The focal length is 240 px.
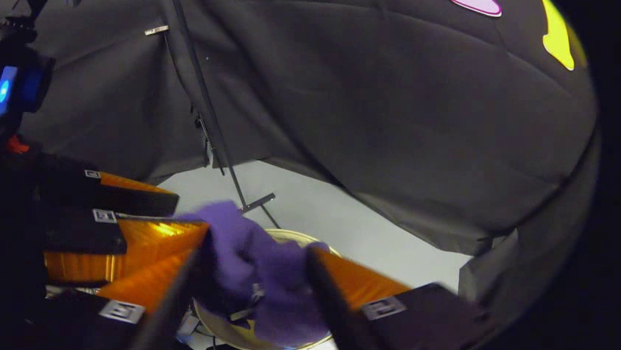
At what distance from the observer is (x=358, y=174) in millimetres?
986

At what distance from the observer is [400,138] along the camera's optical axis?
28.82 inches

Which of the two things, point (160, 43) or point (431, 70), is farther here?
point (160, 43)

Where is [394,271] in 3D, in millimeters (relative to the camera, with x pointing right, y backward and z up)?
(382, -888, -464)

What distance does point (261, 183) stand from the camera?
1.190 meters

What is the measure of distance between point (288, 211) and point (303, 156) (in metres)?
0.301

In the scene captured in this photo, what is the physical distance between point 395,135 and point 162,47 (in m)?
1.022

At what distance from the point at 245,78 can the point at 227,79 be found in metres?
0.106

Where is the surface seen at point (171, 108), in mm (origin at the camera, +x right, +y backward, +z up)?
(-666, -955, 359)

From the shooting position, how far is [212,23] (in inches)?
26.54

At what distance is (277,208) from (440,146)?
745mm

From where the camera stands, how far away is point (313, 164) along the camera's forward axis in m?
1.155

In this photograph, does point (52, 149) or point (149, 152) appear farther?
point (149, 152)

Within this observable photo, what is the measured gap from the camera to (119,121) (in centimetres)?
82.6

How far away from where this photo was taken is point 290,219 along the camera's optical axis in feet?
3.411

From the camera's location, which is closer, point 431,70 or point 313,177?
point 431,70

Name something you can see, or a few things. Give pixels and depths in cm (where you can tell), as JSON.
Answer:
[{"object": "black cloth wall", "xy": [365, 98], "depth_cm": 68.3}, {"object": "purple garment", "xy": [252, 278]}, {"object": "thin dark stand pole", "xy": [215, 123], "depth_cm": 67.8}]

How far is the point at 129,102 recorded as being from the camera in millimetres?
802
